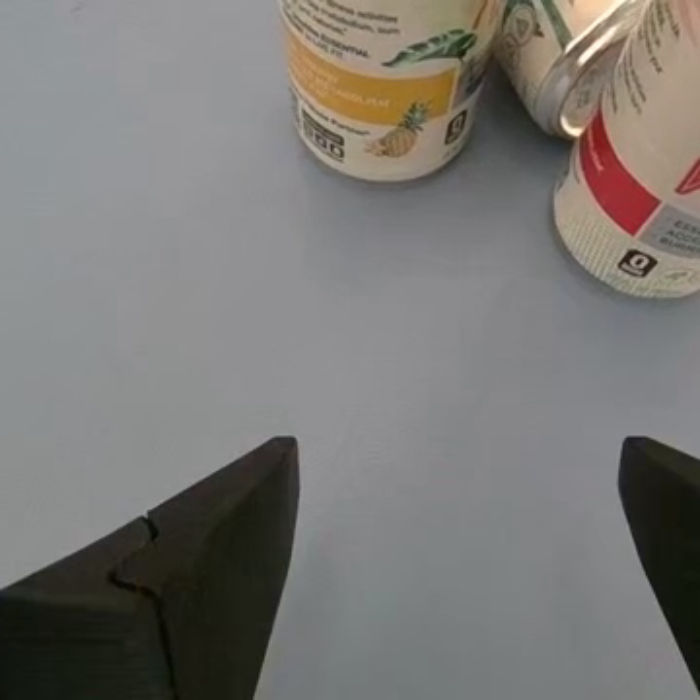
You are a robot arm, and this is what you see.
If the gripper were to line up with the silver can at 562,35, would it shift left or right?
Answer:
right
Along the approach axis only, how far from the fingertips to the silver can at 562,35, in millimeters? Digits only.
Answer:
89
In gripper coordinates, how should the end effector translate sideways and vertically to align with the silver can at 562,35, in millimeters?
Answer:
right by 32, up by 79
